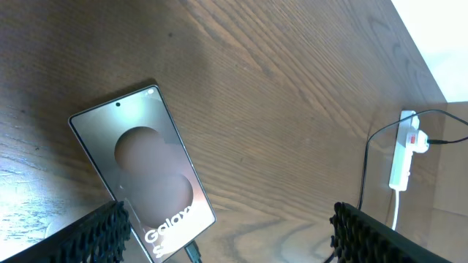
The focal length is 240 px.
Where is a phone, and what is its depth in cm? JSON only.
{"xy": [126, 131], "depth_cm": 20.4}
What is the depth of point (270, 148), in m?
0.330
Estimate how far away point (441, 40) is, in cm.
65.7
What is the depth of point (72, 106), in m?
0.188
